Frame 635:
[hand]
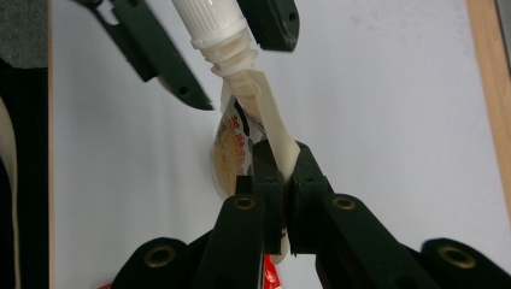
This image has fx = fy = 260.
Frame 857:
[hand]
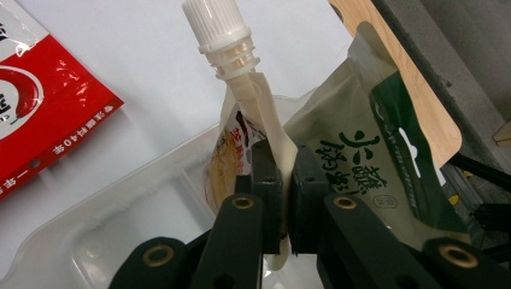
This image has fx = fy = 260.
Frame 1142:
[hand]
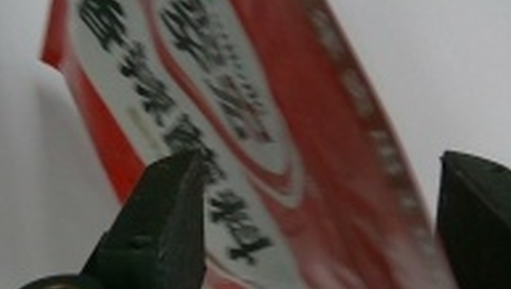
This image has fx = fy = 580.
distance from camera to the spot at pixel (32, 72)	11.7 inches.
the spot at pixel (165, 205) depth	3.3 inches.
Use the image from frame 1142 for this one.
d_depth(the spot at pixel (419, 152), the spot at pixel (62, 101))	1.8 inches.
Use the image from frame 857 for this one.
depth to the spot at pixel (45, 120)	8.2 inches.
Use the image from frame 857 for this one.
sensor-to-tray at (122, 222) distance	8.5 inches.
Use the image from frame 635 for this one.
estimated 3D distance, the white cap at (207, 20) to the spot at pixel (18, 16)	44.9 inches.
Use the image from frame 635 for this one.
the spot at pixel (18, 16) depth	33.4 inches.
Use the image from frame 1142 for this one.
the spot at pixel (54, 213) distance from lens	10.7 inches.
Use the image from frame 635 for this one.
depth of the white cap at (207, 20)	3.2 inches.
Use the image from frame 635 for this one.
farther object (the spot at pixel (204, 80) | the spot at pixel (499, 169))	The spot at pixel (499, 169).
